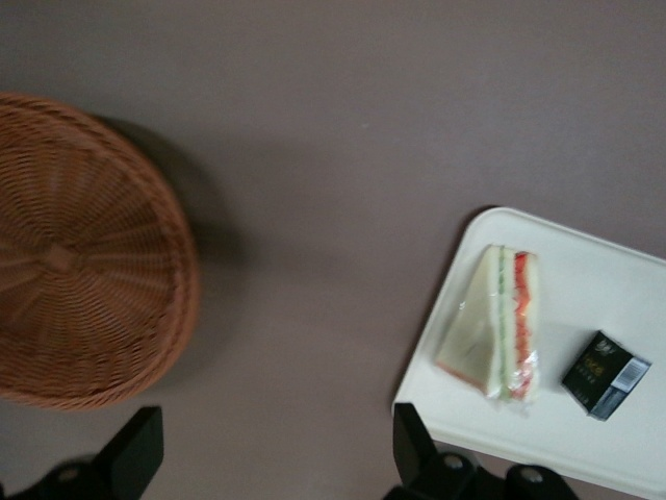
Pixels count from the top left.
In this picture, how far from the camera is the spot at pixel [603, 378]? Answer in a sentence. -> By my estimate, the spot at pixel [603, 378] is 39.0cm from the camera.
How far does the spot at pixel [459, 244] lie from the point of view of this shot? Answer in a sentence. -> The spot at pixel [459, 244] appears at a camera distance of 39.9cm.
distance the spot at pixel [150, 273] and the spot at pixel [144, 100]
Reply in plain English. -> Straight-line distance, the spot at pixel [150, 273] to the spot at pixel [144, 100]: 16.1cm.
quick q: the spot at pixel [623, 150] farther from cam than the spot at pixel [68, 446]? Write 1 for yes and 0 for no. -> 0
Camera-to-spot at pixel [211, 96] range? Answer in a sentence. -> The spot at pixel [211, 96] appears at a camera distance of 36.5cm.
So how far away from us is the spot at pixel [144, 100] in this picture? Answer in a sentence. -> In this image, the depth of the spot at pixel [144, 100] is roughly 36.6cm.
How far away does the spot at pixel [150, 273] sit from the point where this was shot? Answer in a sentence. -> The distance from the camera to the spot at pixel [150, 273] comes out to 39.3cm.
